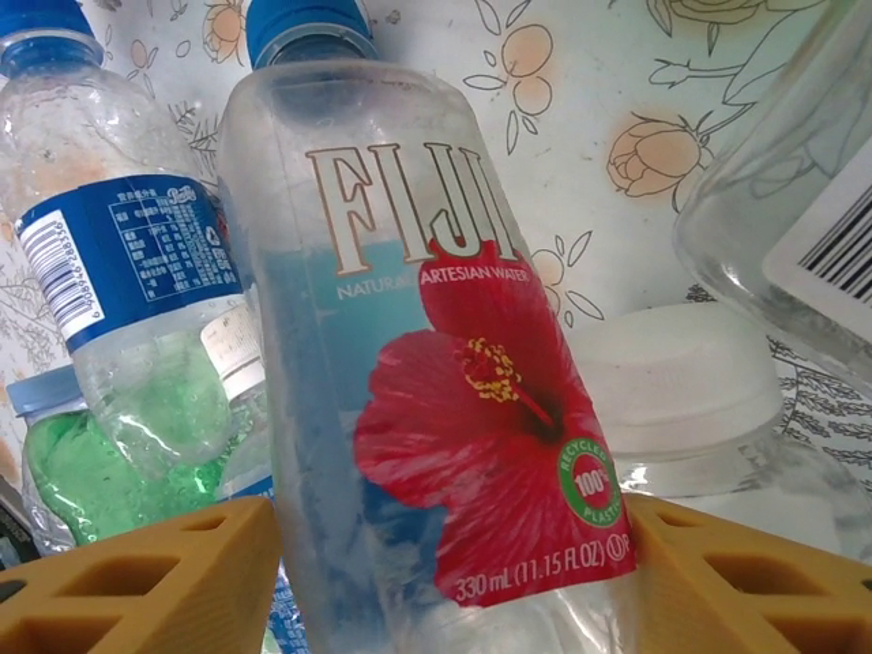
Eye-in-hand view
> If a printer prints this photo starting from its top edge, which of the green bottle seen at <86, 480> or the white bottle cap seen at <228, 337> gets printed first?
the white bottle cap
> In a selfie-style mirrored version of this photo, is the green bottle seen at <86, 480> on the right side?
yes
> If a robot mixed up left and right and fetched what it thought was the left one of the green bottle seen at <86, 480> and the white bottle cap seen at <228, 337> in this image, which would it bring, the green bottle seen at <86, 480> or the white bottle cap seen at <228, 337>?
the white bottle cap
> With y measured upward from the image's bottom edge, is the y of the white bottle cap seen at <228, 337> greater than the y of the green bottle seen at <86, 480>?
yes
